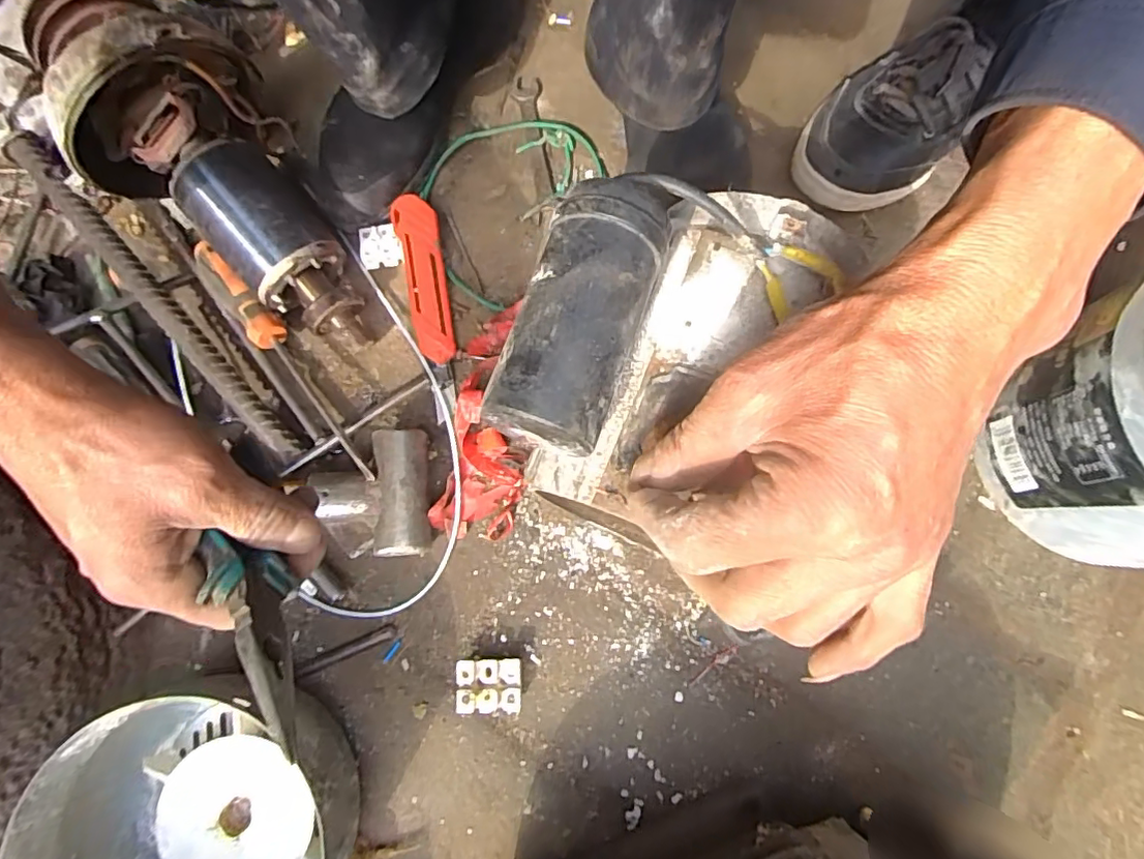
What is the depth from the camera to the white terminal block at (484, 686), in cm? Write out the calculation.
Edges: (455, 682), (522, 682)
Actual size parallel to the image plane ≈ 4.7 cm
Size in pixels = 522 - 455 = 67 px
Focal length ≈ 580 px
Depth = focal length * actual size / size in pixels = 580 * 4.7 / 67 = 40.7 cm
